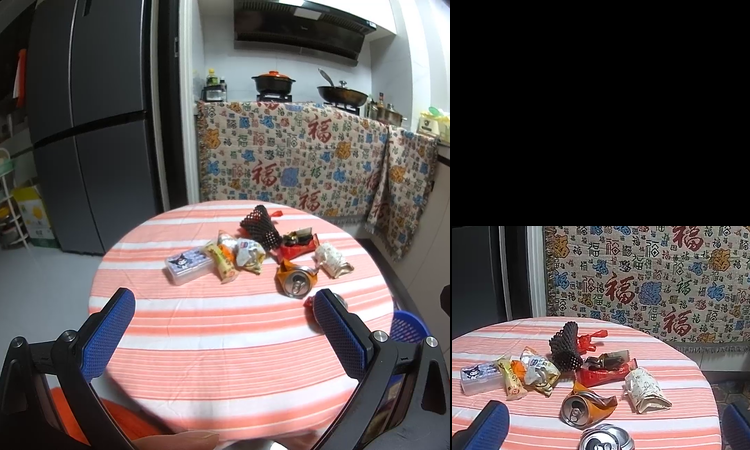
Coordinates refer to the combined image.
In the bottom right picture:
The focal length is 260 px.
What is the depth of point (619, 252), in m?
0.930
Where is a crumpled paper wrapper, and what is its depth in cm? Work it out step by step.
Position in the image: (645, 389)
Endpoints: (631, 402), (658, 384)
Size in pixels = √((658 - 631)² + (402 - 384)²) = 32 px
Physical size ≈ 5.3 cm
Depth = focal length × physical size / size in pixels = 260 × 5.3 / 32 = 43.1 cm
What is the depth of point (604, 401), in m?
0.391
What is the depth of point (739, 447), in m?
0.094
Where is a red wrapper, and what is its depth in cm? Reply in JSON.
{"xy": [604, 373], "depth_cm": 46.1}
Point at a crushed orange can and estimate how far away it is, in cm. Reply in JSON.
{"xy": [585, 406], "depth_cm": 35.9}
